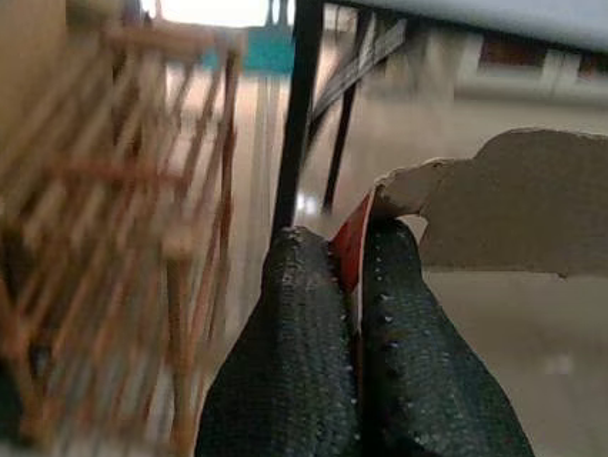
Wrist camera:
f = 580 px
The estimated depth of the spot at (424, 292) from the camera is 8 cm.
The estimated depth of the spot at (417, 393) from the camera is 6 cm.
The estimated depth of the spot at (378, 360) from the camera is 7 cm.
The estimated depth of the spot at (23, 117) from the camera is 80 cm.
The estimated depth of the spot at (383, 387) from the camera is 6 cm.
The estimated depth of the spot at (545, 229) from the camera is 11 cm.
